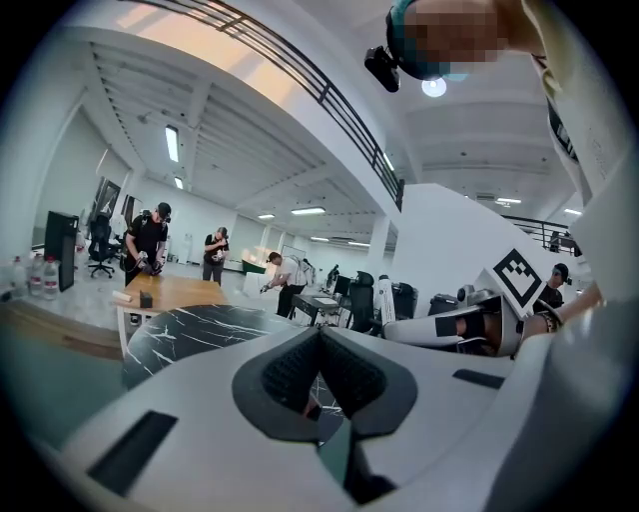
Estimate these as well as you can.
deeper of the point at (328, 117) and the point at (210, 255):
the point at (210, 255)
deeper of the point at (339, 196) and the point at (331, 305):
the point at (339, 196)
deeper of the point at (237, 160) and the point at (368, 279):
the point at (237, 160)
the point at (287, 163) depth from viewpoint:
2.38 m
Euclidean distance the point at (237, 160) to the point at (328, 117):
2.00 m
